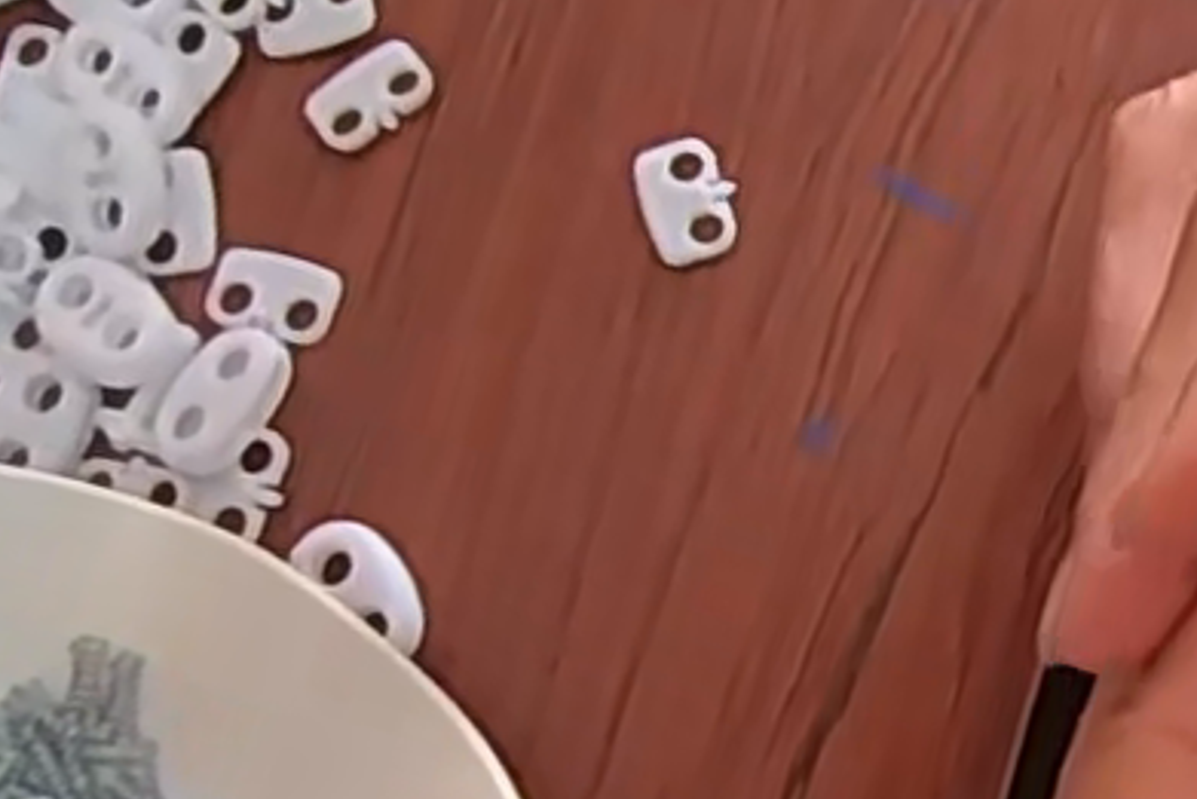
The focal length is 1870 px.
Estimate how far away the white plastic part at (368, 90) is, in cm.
28.2
